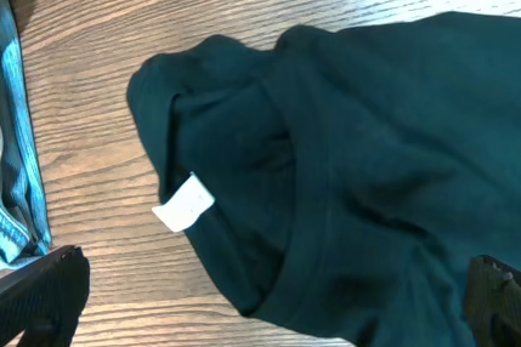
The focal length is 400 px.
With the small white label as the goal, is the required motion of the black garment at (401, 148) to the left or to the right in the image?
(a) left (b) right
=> a
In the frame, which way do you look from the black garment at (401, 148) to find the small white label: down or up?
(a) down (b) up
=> a
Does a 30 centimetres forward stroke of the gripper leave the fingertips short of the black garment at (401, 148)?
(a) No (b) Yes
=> a
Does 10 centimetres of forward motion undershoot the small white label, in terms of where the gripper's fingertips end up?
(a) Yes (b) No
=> a
